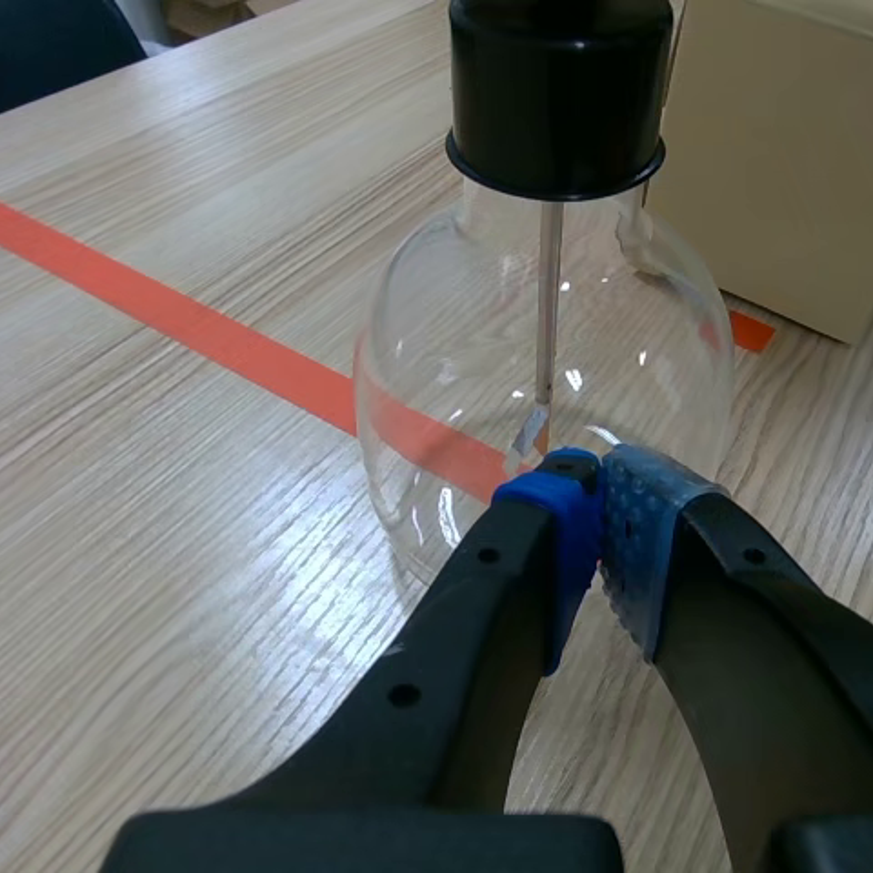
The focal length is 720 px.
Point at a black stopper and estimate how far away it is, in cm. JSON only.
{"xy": [561, 80], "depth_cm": 10.6}
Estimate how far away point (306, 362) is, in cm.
25.0
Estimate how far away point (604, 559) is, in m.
0.129
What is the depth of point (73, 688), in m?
0.172
